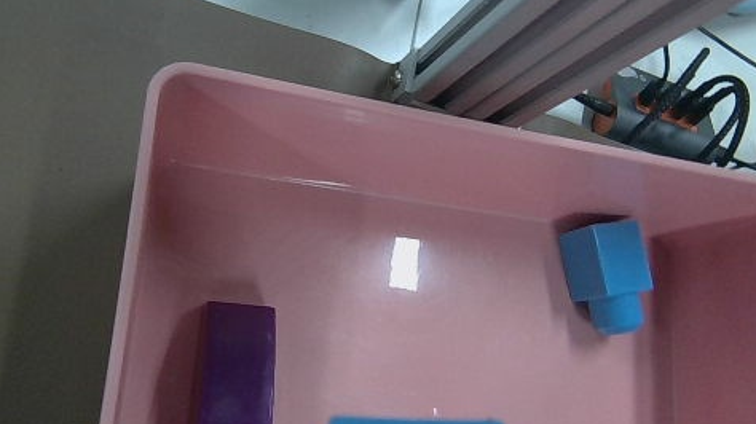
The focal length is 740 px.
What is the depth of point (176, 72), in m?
0.262
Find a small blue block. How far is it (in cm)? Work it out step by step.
Position in the image: (605, 262)
Edges: (598, 224), (619, 331)
Apparent size = sqrt((619 - 598)**2 + (331 - 224)**2) = 109 px
True size ~ 5.8 cm
Distance = focal length * true size / apparent size = 740 * 5.8 / 109 = 39.4 cm
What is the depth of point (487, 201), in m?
0.394
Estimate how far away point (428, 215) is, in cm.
39.7
